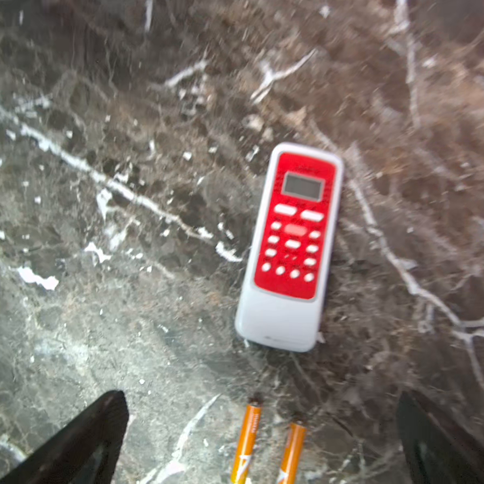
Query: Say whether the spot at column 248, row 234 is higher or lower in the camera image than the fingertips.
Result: higher
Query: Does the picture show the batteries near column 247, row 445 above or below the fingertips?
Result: below
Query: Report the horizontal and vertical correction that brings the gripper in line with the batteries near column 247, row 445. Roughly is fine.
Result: 1 cm to the left; 9 cm down
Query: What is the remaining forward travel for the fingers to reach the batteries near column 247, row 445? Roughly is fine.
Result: 4 cm
